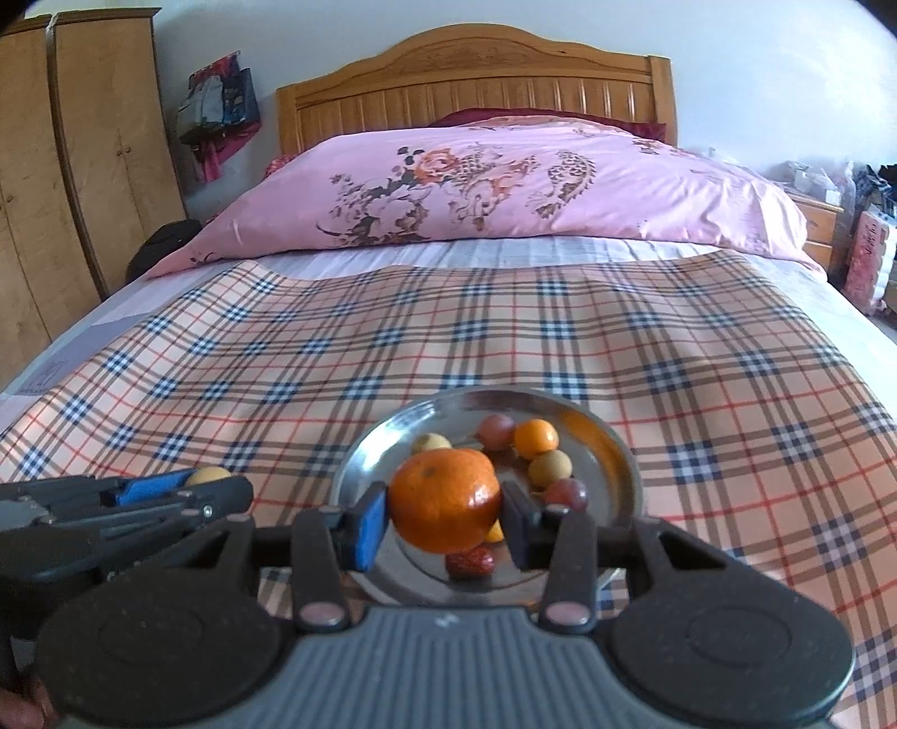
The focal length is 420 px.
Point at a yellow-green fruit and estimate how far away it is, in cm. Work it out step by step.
Pixel: (549, 466)
Edges: (529, 477), (569, 459)
Size in pixels = √((569 − 529)² + (477 − 459)²) = 44 px
Real size ≈ 3.2 cm
Distance = focal length × real size ÷ size in pixels = 420 × 3.2 ÷ 44 = 30.5 cm
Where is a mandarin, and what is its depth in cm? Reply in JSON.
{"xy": [443, 497], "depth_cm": 12.6}
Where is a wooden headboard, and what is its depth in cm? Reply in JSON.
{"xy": [440, 72], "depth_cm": 155.4}
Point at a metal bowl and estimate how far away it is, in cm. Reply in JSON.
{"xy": [406, 575], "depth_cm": 24.9}
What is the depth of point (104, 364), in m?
0.452
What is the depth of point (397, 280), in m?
0.636
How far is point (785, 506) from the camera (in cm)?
22.6
